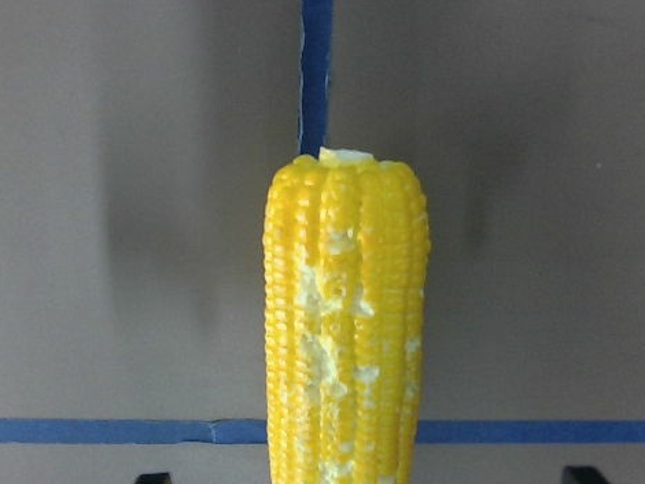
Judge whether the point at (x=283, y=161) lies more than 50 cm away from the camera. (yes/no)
No.
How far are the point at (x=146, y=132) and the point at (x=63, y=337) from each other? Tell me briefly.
A string stretched from the point at (x=146, y=132) to the point at (x=63, y=337) would measure 8 cm.
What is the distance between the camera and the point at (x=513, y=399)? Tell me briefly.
The distance from the camera to the point at (x=513, y=399) is 24 cm.
